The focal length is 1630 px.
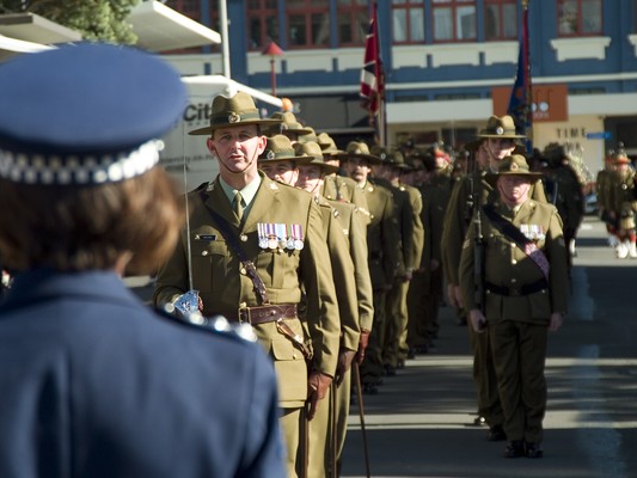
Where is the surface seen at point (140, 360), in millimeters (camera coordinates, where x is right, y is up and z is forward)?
(-272, -185, 2486)

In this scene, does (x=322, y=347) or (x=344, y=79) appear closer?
(x=322, y=347)

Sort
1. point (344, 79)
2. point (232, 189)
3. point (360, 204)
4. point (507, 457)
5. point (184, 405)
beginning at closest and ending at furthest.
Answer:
point (184, 405) < point (232, 189) < point (507, 457) < point (360, 204) < point (344, 79)

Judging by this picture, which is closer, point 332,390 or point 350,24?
point 332,390

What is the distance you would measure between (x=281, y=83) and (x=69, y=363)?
5424 centimetres

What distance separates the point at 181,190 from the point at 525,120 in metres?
17.8

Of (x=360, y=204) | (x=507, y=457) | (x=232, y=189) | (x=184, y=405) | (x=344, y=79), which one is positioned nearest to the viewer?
(x=184, y=405)

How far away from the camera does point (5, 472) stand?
8.02 feet

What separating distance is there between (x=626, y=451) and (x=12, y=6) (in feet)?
50.7

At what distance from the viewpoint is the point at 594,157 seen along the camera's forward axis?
186ft

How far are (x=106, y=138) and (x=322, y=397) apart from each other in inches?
193

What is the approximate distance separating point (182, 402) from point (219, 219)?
4.68 metres

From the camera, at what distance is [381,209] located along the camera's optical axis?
50.0 feet

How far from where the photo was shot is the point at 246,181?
284 inches

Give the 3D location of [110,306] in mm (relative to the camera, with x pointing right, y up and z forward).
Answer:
(-322, -105, 2524)

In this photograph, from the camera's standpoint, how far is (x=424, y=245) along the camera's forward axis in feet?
61.5

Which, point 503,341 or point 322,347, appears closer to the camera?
point 322,347

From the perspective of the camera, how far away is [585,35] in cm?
5684

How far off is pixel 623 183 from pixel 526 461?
941 inches

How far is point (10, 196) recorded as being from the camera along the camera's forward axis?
2.52 metres

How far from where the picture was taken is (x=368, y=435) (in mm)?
11414

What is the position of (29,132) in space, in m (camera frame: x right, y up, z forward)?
(-0.43, 0.16, 2.44)

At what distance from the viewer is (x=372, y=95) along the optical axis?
27.5 metres
